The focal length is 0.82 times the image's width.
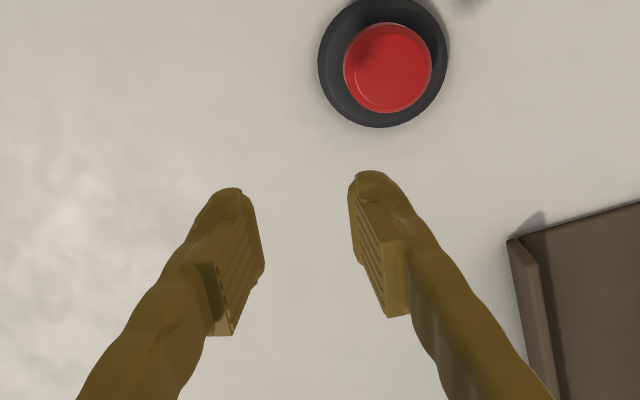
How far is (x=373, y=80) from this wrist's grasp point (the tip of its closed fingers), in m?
0.11

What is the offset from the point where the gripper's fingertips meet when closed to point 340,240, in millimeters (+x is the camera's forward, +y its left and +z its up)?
(154, -18, -17)

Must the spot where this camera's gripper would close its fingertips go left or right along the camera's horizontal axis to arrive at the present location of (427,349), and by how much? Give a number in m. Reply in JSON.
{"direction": "right", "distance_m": 0.031}

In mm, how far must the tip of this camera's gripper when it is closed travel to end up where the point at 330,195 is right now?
143

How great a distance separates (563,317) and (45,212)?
0.34m

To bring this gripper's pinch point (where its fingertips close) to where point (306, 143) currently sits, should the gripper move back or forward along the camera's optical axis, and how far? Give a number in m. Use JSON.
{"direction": "forward", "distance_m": 0.129}

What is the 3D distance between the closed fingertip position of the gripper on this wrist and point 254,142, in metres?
0.14

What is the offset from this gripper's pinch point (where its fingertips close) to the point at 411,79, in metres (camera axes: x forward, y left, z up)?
(0.085, -0.050, 0.068)

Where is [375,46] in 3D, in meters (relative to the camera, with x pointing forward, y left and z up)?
(0.254, -0.027, 0.074)

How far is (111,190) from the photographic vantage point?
311 millimetres

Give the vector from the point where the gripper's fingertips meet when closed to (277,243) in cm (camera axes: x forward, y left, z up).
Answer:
(15.3, 2.2, -1.9)

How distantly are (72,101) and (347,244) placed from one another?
179 millimetres

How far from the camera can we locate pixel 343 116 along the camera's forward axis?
300mm

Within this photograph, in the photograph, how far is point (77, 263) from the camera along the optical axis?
1.081 ft

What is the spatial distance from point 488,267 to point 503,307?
1.36 inches

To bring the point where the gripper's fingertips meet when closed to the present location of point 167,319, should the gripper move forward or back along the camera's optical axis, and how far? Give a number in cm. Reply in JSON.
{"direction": "back", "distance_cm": 5.4}

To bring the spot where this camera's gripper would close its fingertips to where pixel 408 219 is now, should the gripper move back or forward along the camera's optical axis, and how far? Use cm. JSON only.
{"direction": "back", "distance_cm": 2.8}

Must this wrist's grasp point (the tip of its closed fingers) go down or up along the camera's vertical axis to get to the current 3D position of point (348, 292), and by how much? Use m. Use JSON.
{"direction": "down", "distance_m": 0.052}

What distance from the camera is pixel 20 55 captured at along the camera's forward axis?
0.28 m

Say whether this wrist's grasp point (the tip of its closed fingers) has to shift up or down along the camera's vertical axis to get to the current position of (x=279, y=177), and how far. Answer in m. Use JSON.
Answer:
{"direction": "up", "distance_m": 0.022}
